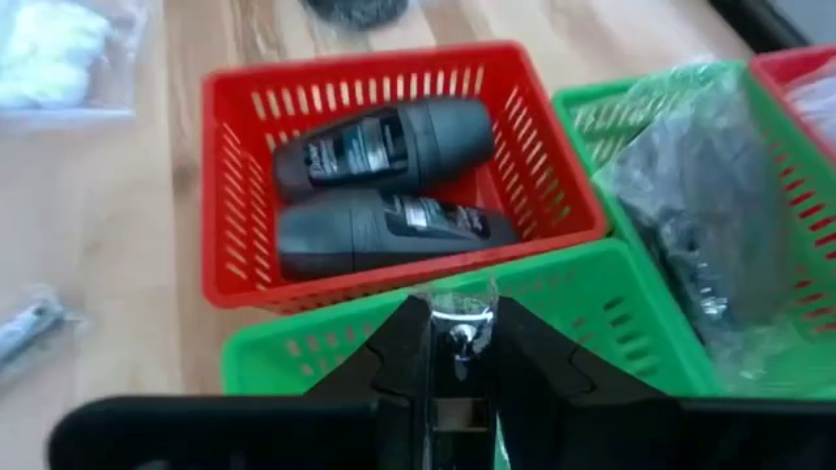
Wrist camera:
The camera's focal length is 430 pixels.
the red basket at pixel 268,102, width
Roughly is fine. Tell me briefly.
About 6 inches.
What's the as-the-crow-flies distance from the red basket at pixel 268,102 to the green basket at pixel 800,374? Roughly is fine. Answer in a sentence.
I get 10 inches.
